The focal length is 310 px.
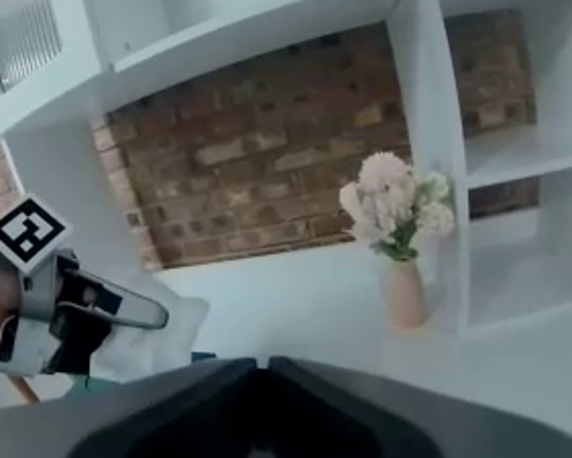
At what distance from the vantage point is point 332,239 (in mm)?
751

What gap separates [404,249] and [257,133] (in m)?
0.41

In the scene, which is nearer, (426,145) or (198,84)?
(426,145)

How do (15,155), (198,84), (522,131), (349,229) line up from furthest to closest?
(349,229) > (198,84) > (522,131) > (15,155)

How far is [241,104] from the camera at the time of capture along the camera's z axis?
0.65m

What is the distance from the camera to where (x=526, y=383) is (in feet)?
1.13

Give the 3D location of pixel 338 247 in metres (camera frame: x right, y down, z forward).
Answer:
(0.118, 0.041, 0.685)

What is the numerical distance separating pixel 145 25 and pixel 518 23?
0.75 m

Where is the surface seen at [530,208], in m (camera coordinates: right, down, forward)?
(0.533, -0.037, 0.584)

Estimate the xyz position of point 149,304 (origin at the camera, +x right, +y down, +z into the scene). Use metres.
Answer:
(-0.135, 0.077, 0.289)

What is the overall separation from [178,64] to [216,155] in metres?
0.29

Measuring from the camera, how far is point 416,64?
0.39 meters

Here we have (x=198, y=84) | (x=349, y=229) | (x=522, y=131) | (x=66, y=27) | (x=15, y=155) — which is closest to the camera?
(x=66, y=27)

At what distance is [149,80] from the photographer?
0.47 m

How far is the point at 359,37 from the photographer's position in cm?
55.9

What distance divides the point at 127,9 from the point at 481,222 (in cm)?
79.1

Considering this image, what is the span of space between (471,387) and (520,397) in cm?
6.7

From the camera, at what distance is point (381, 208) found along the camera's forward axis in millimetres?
359

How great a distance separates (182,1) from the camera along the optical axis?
497 millimetres

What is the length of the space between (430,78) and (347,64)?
28.1 cm

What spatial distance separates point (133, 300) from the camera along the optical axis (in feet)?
0.91

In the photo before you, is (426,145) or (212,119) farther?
(212,119)

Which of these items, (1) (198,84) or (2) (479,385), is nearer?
(2) (479,385)
